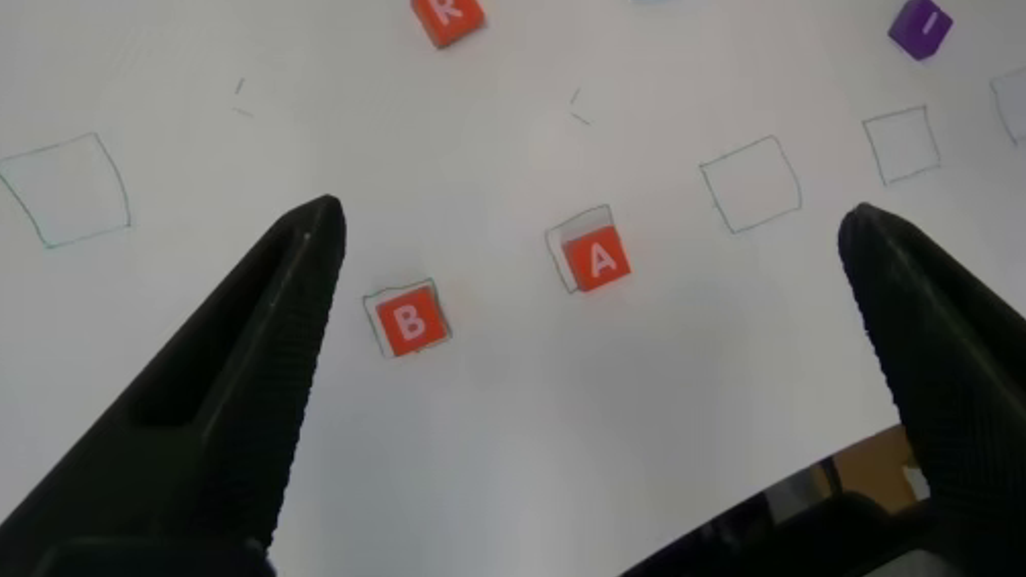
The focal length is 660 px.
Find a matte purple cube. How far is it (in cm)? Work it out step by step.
Location: (922, 23)
Endpoints: (902, 48), (937, 8)
Span in the image = √((937 − 902)² + (48 − 8)²) = 53 px
Actual span ≈ 3.3 cm
Depth = focal length × actual span / span in the image = 660 × 3.3 / 53 = 41.1 cm
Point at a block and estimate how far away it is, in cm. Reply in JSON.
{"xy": [447, 7], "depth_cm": 35.7}
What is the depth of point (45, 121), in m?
0.33
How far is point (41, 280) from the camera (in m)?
0.33
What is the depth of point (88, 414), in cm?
33.2
